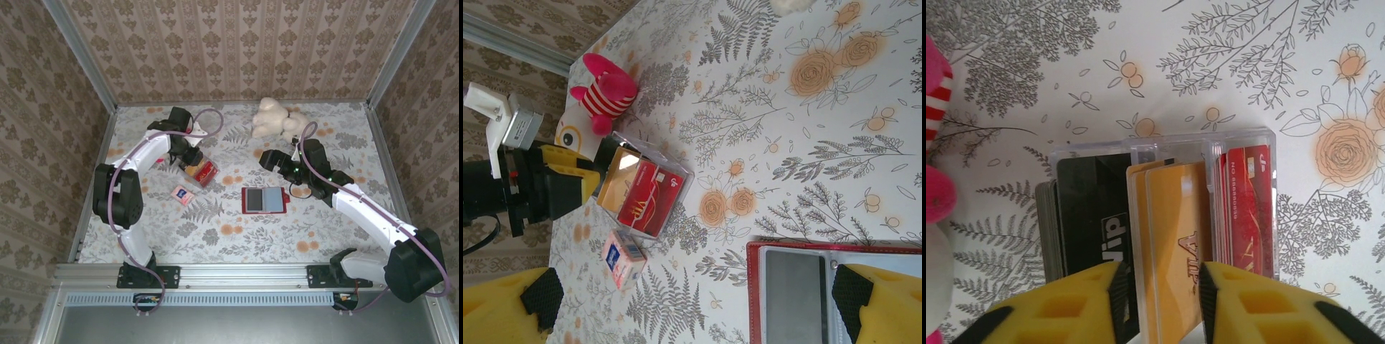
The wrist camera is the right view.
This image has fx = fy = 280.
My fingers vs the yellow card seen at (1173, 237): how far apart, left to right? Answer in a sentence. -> Lining my fingers up with the yellow card seen at (1173, 237) takes a sideways move of 0.005 m to the right.
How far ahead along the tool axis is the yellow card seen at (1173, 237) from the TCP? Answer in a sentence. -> Along the tool axis, the yellow card seen at (1173, 237) sits beyond the tool tip by 0.034 m.
